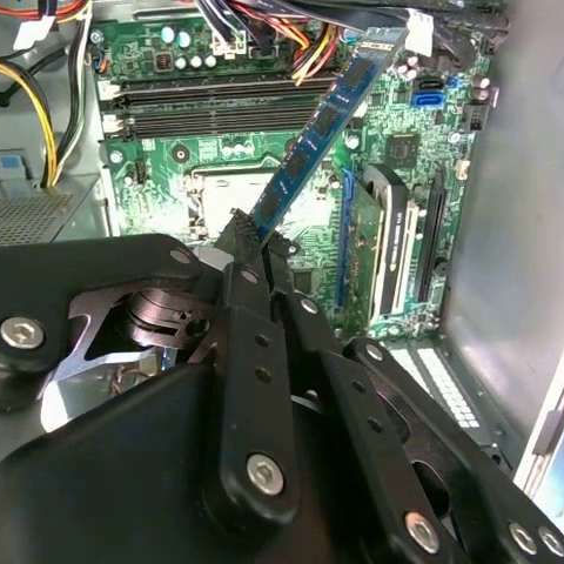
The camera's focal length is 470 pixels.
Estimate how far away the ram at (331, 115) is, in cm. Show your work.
Physical span ≈ 7.5 cm
Endpoints: (257, 224), (390, 30)
Span in pixels = √((390 − 257)² + (224 − 30)²) = 235 px
Distance = focal length × physical span ÷ span in pixels = 470 × 7.5 ÷ 235 = 15.0 cm
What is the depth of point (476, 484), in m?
0.09
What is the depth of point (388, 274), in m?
0.27
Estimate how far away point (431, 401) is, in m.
0.11
